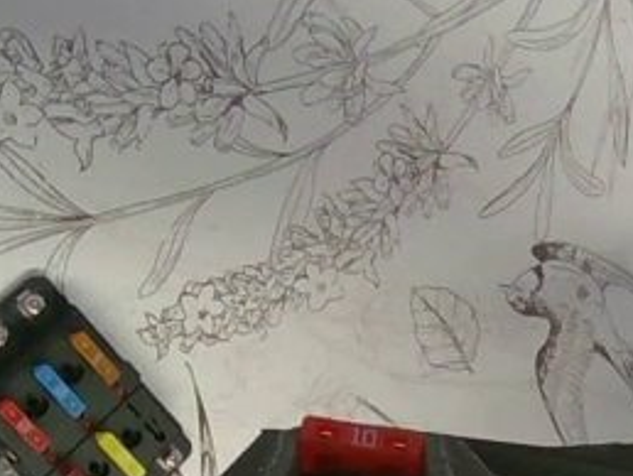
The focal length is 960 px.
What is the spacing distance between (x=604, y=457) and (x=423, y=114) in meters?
0.274

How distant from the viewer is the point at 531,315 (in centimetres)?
44.5

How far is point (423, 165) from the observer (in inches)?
16.27

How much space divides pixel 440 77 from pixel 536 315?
0.119 metres

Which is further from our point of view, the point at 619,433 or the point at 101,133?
the point at 619,433

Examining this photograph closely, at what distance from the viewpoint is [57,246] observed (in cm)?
33.1

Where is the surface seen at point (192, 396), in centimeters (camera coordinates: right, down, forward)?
(-4.6, 5.9, 35.4)

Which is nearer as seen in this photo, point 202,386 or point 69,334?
point 69,334

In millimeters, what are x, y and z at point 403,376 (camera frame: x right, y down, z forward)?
(37, 59, 406)

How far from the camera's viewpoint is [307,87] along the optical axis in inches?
15.12

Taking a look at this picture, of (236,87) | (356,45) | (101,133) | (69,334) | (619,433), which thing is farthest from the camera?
(619,433)

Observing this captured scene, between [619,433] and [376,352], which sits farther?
[619,433]

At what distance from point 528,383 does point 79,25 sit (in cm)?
25.1

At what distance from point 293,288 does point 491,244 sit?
0.345 feet

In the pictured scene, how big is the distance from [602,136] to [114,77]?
0.246 meters

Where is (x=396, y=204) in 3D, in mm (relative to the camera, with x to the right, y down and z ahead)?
(34, -13, 405)

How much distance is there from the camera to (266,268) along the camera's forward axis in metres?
0.372

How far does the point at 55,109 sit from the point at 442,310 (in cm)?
18.2

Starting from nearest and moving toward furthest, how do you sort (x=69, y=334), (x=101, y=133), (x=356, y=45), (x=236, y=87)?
(x=69, y=334), (x=101, y=133), (x=236, y=87), (x=356, y=45)

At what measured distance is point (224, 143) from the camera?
14.36 inches

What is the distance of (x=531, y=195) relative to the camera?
0.446 m

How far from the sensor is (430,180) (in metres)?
0.415

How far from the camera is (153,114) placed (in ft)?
1.149
